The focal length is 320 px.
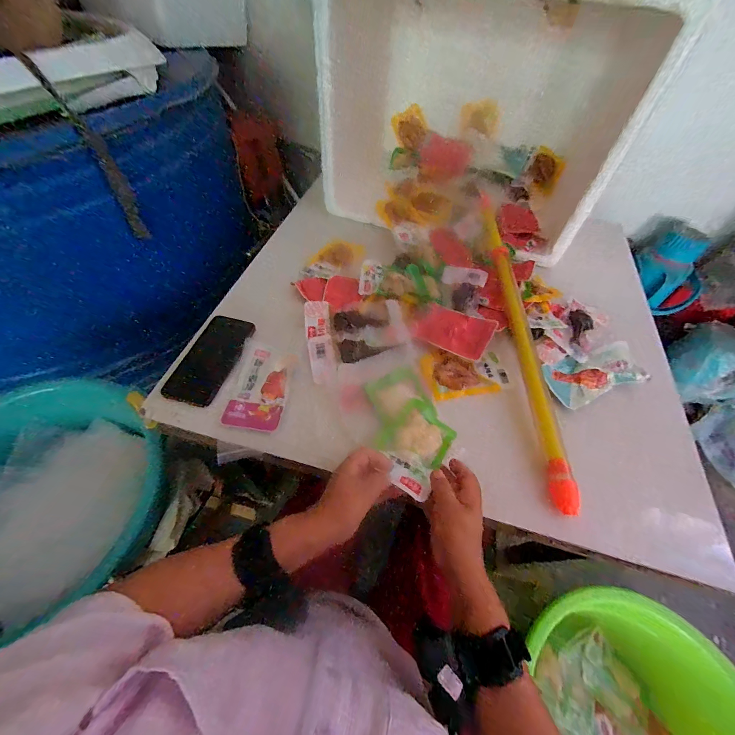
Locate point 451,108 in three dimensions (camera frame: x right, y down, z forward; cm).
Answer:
(20.3, -62.4, 76.6)

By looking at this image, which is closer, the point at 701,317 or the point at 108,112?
the point at 108,112

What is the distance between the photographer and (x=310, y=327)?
20.86 inches

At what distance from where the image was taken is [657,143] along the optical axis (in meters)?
0.90

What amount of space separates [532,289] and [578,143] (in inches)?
17.04

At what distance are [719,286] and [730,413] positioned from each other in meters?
0.39

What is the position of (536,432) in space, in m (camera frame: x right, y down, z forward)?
(0.240, 0.091, 0.450)

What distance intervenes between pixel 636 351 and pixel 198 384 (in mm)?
775

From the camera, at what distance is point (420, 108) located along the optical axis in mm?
784

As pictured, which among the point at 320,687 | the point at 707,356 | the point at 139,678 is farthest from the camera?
the point at 707,356

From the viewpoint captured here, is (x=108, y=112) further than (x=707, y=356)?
No

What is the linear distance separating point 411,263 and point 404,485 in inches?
16.78

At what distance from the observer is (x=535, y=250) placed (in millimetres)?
645

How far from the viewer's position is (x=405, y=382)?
1.587 ft

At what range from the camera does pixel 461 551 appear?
0.33 meters

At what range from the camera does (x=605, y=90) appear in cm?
66.8

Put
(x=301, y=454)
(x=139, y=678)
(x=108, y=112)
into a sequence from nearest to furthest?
(x=139, y=678), (x=301, y=454), (x=108, y=112)

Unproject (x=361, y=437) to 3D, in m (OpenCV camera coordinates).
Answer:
(-0.008, 0.097, 0.444)

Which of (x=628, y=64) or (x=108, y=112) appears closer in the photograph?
(x=108, y=112)

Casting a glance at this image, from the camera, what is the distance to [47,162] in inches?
19.91

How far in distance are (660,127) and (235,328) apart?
1.26 m

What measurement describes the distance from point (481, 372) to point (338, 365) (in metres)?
0.23

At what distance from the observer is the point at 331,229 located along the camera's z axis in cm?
76.3
